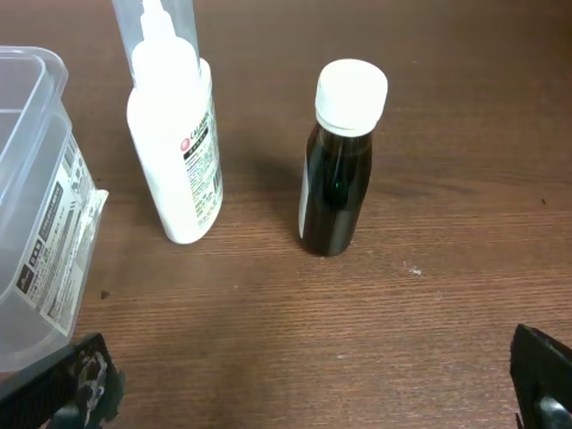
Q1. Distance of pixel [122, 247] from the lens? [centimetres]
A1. 23.8 cm.

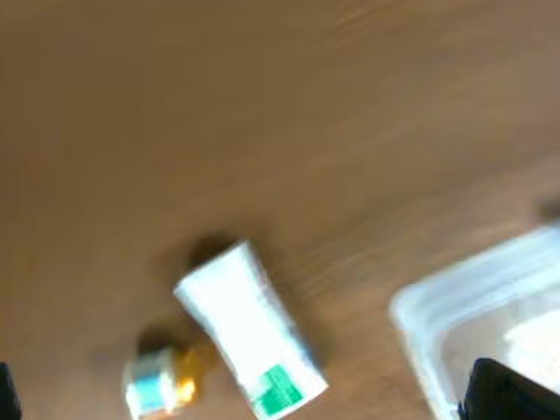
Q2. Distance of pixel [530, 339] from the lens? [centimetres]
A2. 35.6 cm.

